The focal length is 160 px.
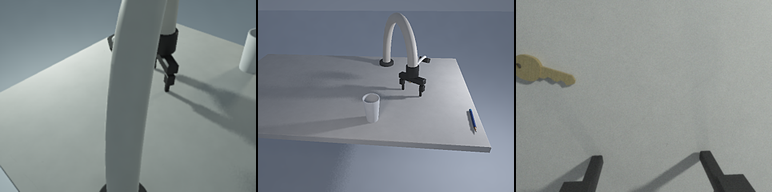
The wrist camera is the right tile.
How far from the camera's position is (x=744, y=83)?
0.435 feet

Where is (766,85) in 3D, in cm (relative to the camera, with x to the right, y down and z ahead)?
(10.3, -0.9, 13.4)

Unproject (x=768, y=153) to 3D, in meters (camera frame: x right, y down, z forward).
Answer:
(0.128, 0.059, 0.164)

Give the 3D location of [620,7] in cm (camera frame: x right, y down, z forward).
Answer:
(-1.6, -5.9, 10.6)

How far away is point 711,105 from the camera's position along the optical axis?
13.9 cm

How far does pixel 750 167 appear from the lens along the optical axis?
0.170 metres

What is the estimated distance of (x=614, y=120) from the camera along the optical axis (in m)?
0.139

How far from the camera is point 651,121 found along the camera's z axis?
5.59 inches

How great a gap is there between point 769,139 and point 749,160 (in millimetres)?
29

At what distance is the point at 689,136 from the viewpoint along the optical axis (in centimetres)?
15.0

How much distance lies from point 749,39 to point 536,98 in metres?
0.170

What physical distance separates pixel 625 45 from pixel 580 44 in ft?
0.103

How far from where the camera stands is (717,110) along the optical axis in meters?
0.141

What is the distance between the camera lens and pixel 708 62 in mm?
124

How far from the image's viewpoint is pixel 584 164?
15.7cm
